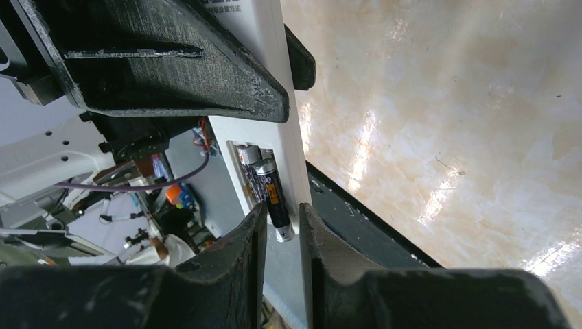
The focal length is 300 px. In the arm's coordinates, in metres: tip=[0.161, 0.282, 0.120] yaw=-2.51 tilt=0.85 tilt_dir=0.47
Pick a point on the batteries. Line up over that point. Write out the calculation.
Batteries: pixel (249, 165)
Spot straight below the gripper: (283, 207)
Offset right in the image: about -0.015 m
Offset up in the image: about 0.022 m
Image right, in the arm's axes = (cos(yaw), sin(yaw)) = (cos(-2.51), sin(-2.51)) = (-0.807, -0.590)
Image up, in the arm's axes = (-sin(yaw), cos(yaw)) = (0.590, -0.807)
Move = offset right * image right + offset up * image up = -0.015 * (-0.807, -0.590) + 0.022 * (0.590, -0.807) = (0.025, -0.009) m
Goal = tip + move = (0.161, 0.282) + (0.025, -0.009) = (0.186, 0.273) m
Length of the move = sqrt(0.025^2 + (-0.009)^2) = 0.027 m
Lined up before moving (within 0.02 m)? 0.027 >= 0.02, so no
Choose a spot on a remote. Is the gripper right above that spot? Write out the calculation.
Remote: pixel (288, 147)
Spot straight below the gripper: (283, 207)
Offset right in the image: about 0.000 m
Offset up in the image: about 0.037 m
Image right, in the arm's axes = (cos(yaw), sin(yaw)) = (cos(-2.51), sin(-2.51)) = (-0.807, -0.590)
Image up, in the arm's axes = (-sin(yaw), cos(yaw)) = (0.590, -0.807)
Move = offset right * image right + offset up * image up = 0.000 * (-0.807, -0.590) + 0.037 * (0.590, -0.807) = (0.022, -0.030) m
Goal = tip + move = (0.161, 0.282) + (0.022, -0.030) = (0.183, 0.252) m
Length of the move = sqrt(0.022^2 + (-0.030)^2) = 0.037 m
Lined up (within 0.02 m)? 0.037 >= 0.02, so no
